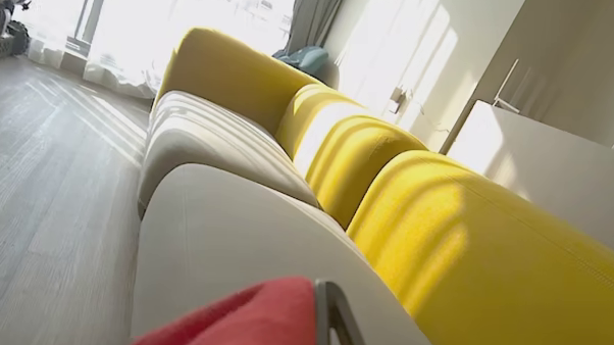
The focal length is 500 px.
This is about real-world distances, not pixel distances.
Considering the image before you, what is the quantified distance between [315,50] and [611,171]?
2.393m

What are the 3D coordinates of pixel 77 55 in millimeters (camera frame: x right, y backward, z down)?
(-1549, -3459, -780)

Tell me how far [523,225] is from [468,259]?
13.7 cm

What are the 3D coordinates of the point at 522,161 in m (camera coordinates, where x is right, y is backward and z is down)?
(0.670, -1.594, -0.030)

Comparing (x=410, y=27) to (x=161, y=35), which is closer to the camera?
(x=410, y=27)

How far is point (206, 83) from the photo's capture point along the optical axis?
2.735m

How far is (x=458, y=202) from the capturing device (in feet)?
4.208

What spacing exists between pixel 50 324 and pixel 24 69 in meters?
2.435

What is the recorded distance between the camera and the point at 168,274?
0.938 m

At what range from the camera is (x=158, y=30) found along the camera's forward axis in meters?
3.588

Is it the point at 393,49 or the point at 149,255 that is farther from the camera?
the point at 393,49

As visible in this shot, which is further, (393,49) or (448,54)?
(393,49)

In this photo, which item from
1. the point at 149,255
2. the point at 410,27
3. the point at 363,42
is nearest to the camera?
the point at 149,255

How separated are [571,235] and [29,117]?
2217mm

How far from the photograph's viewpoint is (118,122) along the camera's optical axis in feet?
9.437

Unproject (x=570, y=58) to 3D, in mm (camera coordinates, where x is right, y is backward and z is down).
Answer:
(1052, -2073, -451)

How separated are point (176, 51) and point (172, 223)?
5.840 feet

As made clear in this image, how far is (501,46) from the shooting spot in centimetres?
197.3

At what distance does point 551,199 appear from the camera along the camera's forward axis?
1.422 metres

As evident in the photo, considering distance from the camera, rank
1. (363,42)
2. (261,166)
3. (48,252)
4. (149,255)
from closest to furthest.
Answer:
(149,255) < (48,252) < (261,166) < (363,42)

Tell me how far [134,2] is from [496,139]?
107.46 inches

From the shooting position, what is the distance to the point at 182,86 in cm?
273.0

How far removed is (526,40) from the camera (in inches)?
78.60
